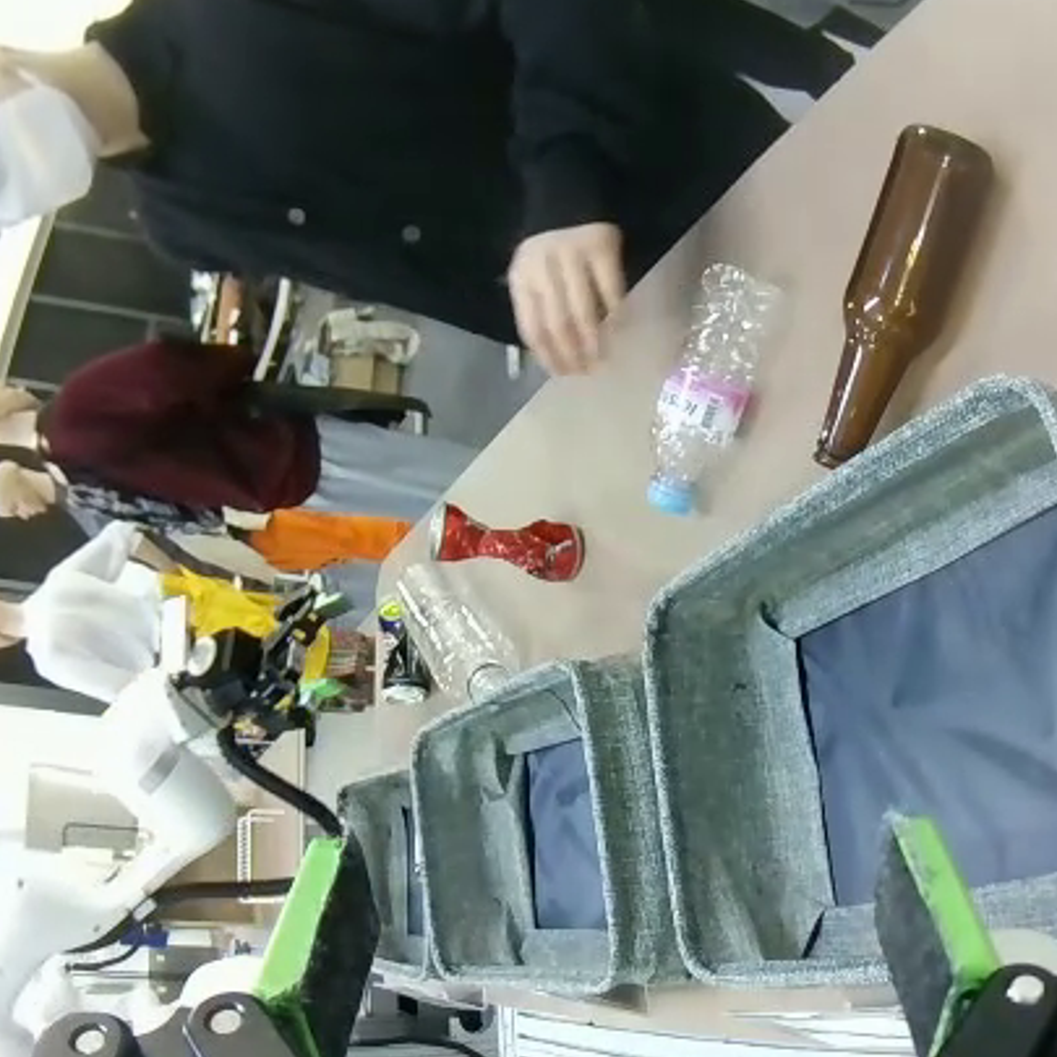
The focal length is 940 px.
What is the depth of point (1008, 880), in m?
0.40
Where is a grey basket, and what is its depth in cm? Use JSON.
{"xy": [468, 755], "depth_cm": 83.4}
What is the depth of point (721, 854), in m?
0.53
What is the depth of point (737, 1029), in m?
0.57
